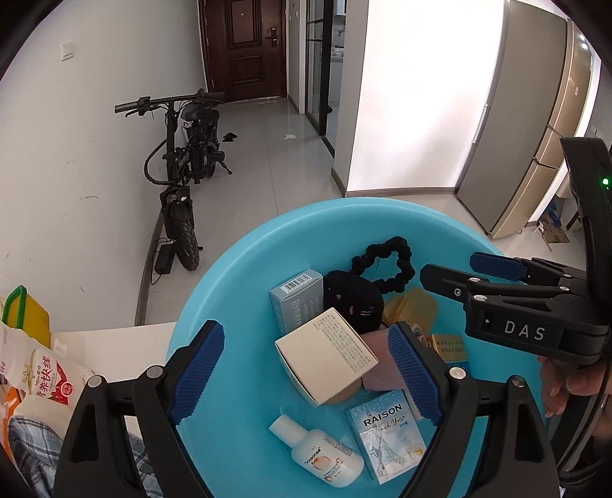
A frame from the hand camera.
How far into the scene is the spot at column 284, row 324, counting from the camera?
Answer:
That's 20.1 cm.
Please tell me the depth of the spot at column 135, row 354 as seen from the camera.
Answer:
Around 21.6 cm.
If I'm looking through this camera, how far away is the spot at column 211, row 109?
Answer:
The depth is 119.6 cm.
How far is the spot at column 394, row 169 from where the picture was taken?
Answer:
Roughly 142.0 cm from the viewpoint.
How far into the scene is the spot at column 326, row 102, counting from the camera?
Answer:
192.8 cm from the camera.
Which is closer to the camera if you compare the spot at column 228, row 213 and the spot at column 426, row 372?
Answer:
The spot at column 426, row 372 is nearer the lens.
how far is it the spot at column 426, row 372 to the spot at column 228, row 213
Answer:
Around 150.1 cm.
